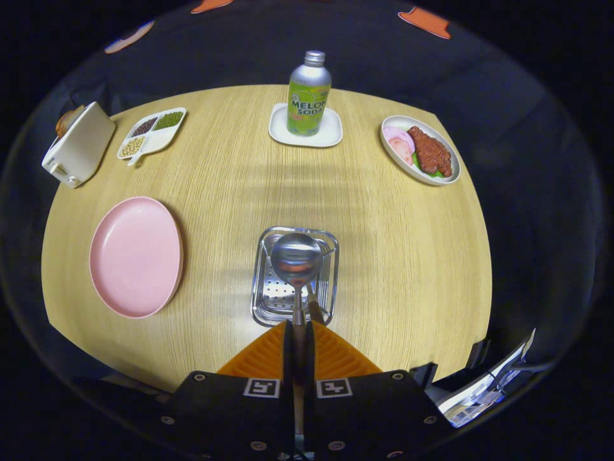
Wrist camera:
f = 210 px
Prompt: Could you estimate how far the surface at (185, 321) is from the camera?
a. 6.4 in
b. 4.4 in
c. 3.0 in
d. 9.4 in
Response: d

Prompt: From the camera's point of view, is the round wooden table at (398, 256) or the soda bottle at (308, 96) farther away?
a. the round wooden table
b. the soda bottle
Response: a

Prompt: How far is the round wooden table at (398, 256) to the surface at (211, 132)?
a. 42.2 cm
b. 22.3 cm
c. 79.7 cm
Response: a

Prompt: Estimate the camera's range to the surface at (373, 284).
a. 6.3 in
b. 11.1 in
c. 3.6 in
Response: b

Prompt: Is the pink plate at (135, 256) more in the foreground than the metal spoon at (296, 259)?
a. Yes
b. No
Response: b

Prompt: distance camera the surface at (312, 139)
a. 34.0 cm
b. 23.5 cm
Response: a

